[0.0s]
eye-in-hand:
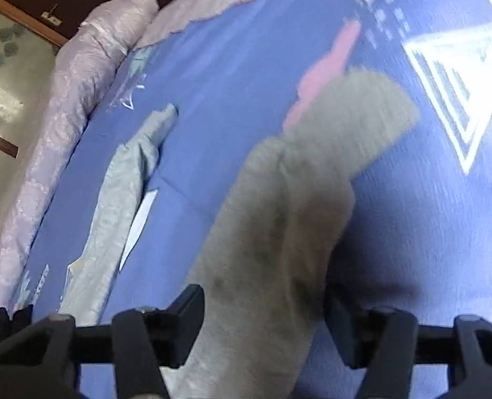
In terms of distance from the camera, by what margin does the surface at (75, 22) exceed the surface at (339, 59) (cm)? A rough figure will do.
183

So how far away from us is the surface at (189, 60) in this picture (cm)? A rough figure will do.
45

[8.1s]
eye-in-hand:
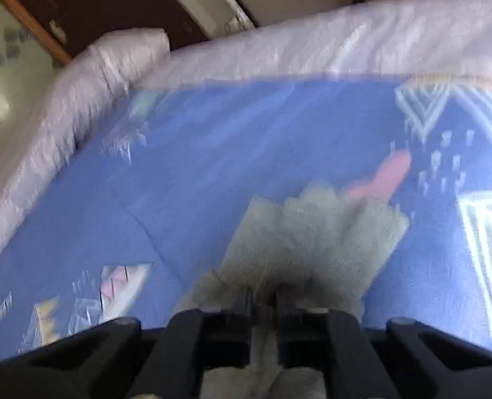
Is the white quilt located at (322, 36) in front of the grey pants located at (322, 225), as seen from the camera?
No

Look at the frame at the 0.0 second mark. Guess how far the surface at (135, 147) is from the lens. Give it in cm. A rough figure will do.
38

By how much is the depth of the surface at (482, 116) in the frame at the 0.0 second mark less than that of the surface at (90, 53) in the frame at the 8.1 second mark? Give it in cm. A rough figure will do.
75

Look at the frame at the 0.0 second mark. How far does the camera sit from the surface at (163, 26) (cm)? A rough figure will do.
75

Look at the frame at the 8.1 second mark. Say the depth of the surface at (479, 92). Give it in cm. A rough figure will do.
20

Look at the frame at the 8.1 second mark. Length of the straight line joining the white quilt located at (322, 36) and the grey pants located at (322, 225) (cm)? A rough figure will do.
27

